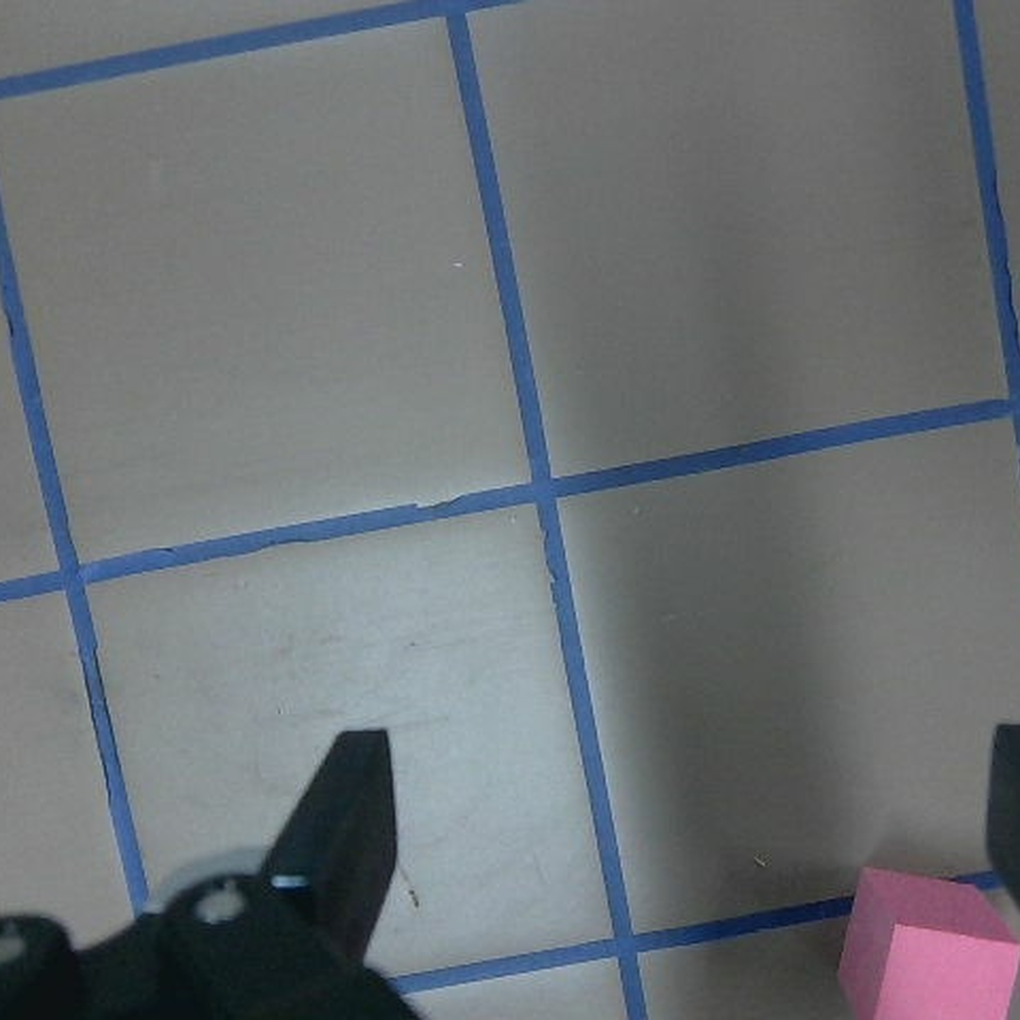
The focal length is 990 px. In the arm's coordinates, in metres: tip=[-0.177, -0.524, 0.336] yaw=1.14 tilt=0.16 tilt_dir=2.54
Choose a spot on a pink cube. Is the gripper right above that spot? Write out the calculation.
Pink cube: pixel (931, 959)
Going straight down, the gripper lands at: (640, 551)
Error right in the picture ≈ 0.127 m
Error up in the picture ≈ -0.181 m
Picture right, in the arm's axes = (cos(yaw), sin(yaw)) = (cos(1.14), sin(1.14)) = (0.418, 0.909)
Picture up, in the arm's axes = (-sin(yaw), cos(yaw)) = (-0.909, 0.418)
Move = error right · picture right + error up · picture up = 0.127 · (0.418, 0.909) + (-0.181) · (-0.909, 0.418) = (0.218, 0.040) m
New position = tip + move = (-0.177, -0.524) + (0.218, 0.040) = (0.041, -0.484) m
Distance to move = √(0.218² + 0.040²) = 0.222 m
Lined up (within 0.02 m)? 0.222 ≥ 0.02, so no
